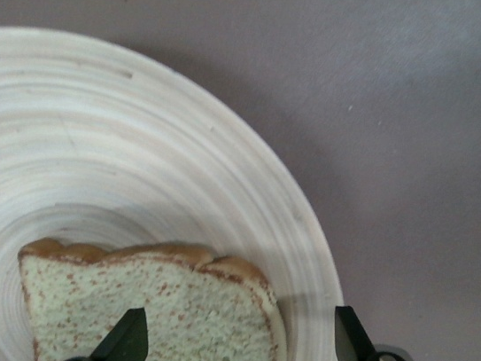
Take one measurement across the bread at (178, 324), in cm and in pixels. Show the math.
True size ≈ 13.9 cm
Endpoints: (29, 317), (284, 329)
Size in the image = sqrt((284 - 29)^2 + (329 - 317)^2) = 255 px
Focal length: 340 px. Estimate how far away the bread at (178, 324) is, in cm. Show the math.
Distance = focal length * true size / size in the image = 340 * 13.9 / 255 = 18.5 cm
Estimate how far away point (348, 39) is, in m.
0.186
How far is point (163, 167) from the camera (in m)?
0.177
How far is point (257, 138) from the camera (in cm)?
15.7
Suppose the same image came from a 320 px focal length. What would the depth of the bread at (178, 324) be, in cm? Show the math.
Distance = focal length * true size / size in the image = 320 * 13.9 / 255 = 17.4 cm
